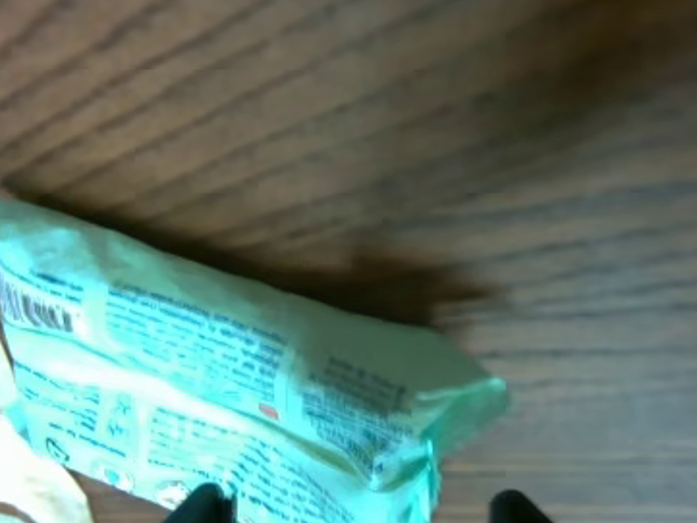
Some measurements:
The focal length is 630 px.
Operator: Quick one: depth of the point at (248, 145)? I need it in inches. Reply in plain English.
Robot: From the viewpoint of this photo, the point at (248, 145) is 5.2 in away.
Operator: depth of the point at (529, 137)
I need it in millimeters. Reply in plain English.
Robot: The distance between the lens and the point at (529, 137) is 114 mm.
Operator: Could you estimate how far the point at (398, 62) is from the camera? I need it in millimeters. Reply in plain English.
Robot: The camera sees the point at (398, 62) at a depth of 115 mm.
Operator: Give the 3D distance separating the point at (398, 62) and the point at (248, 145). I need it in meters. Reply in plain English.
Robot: Measured in 3D, the distance from the point at (398, 62) to the point at (248, 145) is 0.037 m.
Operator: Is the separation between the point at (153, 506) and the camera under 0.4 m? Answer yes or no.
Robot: yes
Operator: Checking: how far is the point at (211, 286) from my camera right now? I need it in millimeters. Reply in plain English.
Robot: Along the camera's viewing axis, the point at (211, 286) is 138 mm out.
